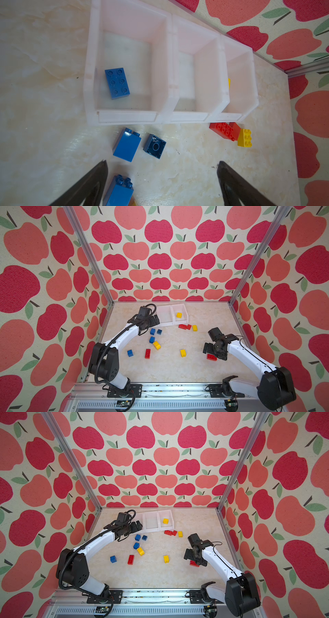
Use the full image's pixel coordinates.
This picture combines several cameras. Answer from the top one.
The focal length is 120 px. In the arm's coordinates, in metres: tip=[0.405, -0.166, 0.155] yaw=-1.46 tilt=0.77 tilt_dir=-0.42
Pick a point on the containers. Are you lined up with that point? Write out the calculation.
Containers: at (128, 117)
Going straight down, the gripper lands at: (134, 144)
Offset right in the picture ≈ -0.013 m
Offset up in the picture ≈ 0.042 m
Picture right, in the arm's axes = (cos(yaw), sin(yaw)) = (cos(-1.46), sin(-1.46)) = (0.111, -0.994)
Picture up, in the arm's axes = (-sin(yaw), cos(yaw)) = (0.994, 0.111)
Move = offset right × picture right + offset up × picture up = -0.013 × (0.111, -0.994) + 0.042 × (0.994, 0.111) = (0.040, 0.018) m
New position = tip + move = (0.405, -0.166) + (0.040, 0.018) = (0.445, -0.148) m
Distance to move = √(0.040² + 0.018²) = 0.044 m
Lined up (within 0.02 m)? 0.044 ≥ 0.02, so no
